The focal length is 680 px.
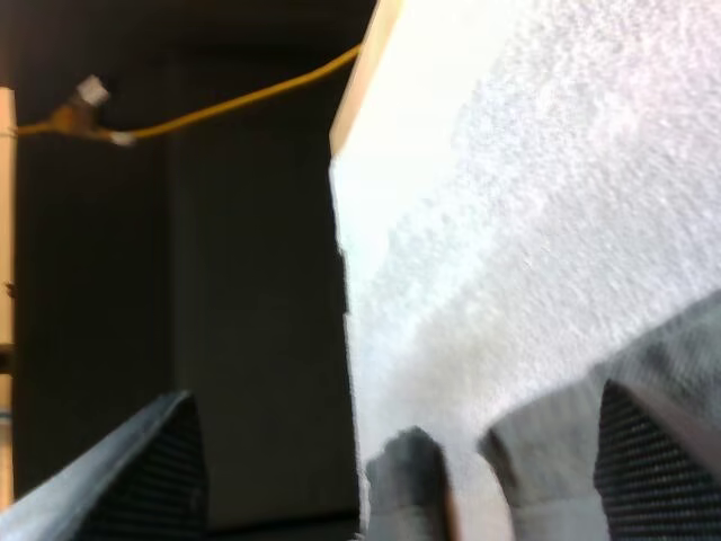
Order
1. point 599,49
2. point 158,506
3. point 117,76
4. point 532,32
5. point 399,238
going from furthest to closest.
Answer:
point 117,76, point 399,238, point 532,32, point 599,49, point 158,506

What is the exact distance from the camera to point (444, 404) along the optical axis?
0.453 meters

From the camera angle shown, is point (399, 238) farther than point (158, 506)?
Yes

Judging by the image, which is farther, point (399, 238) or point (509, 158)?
point (399, 238)

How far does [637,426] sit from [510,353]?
0.878 ft

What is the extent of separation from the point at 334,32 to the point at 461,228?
694 millimetres

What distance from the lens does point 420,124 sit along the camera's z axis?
0.489 m

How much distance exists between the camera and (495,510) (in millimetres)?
381

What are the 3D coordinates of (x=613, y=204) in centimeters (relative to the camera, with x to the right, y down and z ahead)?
(9.8, -3.1, 27.5)

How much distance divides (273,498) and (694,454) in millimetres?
1070

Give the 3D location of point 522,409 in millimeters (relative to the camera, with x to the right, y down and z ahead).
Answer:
(78, 65, 350)

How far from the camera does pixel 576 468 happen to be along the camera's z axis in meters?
0.303

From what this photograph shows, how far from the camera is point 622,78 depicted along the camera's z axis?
26.9 centimetres

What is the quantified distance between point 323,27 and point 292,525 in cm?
76.1

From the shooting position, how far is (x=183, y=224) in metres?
1.094

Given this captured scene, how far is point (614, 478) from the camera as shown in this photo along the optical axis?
104 mm

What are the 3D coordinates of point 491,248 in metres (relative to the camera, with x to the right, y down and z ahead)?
(0.068, -0.018, 0.381)

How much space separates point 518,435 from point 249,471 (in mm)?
812

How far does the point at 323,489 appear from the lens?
1.098 metres

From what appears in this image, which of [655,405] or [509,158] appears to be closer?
[655,405]

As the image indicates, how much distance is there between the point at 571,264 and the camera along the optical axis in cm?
30.4

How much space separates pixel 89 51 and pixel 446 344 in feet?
2.740

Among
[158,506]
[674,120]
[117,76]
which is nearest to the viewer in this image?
[158,506]
